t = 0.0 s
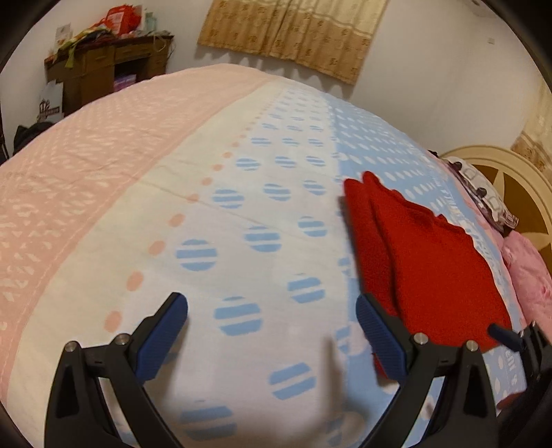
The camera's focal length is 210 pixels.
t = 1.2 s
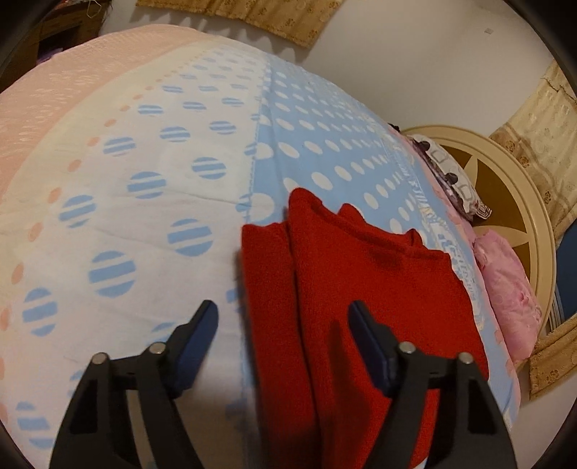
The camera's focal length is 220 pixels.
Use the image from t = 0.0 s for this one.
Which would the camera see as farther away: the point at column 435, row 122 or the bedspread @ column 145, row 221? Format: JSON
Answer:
{"result": "point at column 435, row 122"}
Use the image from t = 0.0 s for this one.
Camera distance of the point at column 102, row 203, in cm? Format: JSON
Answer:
{"result_cm": 14.6}
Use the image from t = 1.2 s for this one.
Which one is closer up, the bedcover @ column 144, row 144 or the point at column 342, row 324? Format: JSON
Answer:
{"result": "point at column 342, row 324"}
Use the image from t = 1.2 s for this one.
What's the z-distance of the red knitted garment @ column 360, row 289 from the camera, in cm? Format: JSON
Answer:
{"result_cm": 16.5}
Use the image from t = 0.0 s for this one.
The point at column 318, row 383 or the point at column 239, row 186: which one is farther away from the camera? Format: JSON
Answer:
{"result": "point at column 239, row 186"}
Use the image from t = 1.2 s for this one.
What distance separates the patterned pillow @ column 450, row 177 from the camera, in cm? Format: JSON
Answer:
{"result_cm": 83.4}
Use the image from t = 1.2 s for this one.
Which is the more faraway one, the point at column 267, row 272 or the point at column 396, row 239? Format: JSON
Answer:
{"result": "point at column 396, row 239"}
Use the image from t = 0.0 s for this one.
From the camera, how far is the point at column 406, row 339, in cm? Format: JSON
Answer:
{"result_cm": 6.4}
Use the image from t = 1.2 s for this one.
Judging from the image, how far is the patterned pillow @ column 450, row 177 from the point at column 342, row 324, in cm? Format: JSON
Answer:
{"result_cm": 114.6}
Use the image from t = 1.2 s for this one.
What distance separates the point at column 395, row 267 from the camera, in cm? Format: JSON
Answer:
{"result_cm": 21.3}
